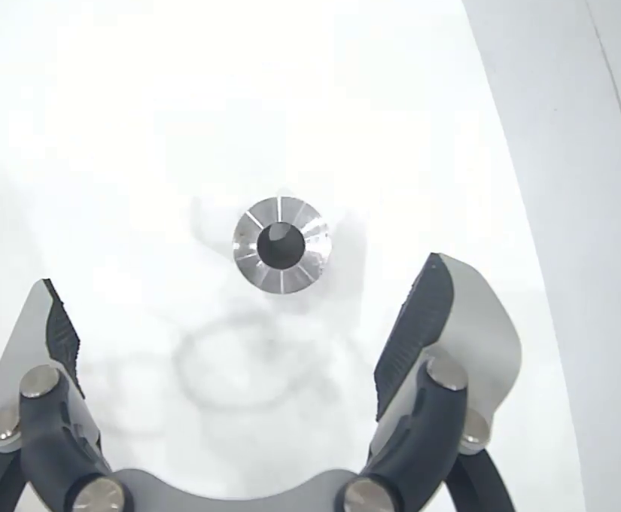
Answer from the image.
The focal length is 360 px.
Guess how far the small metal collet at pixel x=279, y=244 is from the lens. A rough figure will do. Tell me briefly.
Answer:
0.14 metres or so.
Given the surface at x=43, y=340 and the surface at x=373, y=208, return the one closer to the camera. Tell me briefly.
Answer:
The surface at x=43, y=340, by the look of it.
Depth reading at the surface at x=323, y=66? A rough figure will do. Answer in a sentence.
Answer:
I'd estimate 0.17 metres.
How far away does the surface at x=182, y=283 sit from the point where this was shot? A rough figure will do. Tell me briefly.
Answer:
Around 0.19 metres.
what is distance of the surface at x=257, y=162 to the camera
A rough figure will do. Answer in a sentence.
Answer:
Its depth is about 0.18 metres.
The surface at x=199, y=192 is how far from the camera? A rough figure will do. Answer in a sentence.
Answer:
I'd estimate 0.19 metres.
